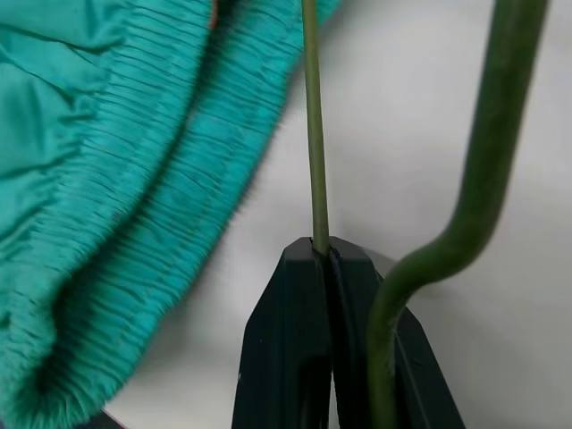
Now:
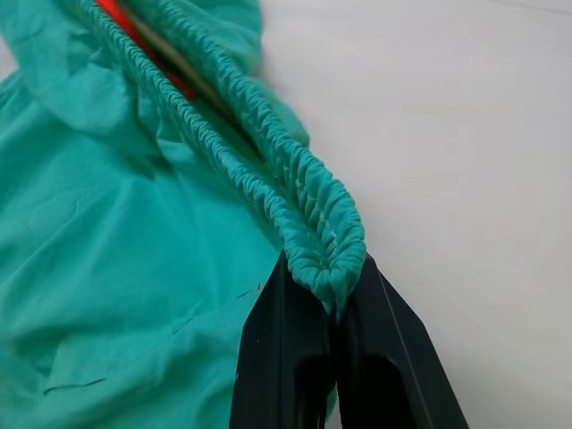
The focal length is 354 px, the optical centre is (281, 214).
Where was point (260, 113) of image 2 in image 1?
moved
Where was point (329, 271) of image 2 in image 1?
moved
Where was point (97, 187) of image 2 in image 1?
out of view
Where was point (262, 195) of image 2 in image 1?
moved
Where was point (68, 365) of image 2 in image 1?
out of view
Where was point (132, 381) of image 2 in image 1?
out of view
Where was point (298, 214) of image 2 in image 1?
moved
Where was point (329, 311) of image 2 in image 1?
on the gripper
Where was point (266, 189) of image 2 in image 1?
moved
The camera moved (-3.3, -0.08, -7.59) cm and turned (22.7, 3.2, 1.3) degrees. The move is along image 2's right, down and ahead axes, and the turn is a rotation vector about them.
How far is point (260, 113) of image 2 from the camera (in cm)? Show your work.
Match in image 1: it moved, so can't triangulate
Depth by eye ~ 9.2 cm
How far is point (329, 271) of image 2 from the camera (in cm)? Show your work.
Match in image 1: it moved, so can't triangulate
Depth by eye ~ 6.6 cm
